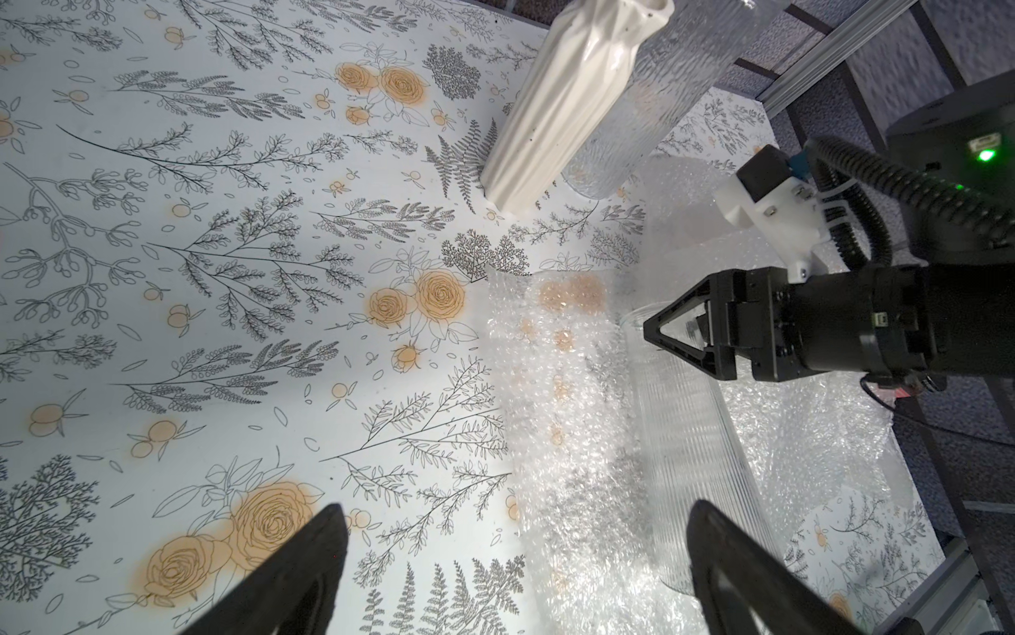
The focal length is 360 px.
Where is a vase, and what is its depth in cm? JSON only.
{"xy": [583, 64], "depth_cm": 20.9}
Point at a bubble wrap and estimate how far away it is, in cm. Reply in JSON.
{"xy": [555, 336], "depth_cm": 32.2}
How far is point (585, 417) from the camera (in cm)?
31.2
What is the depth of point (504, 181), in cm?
30.7
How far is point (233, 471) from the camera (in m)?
0.204
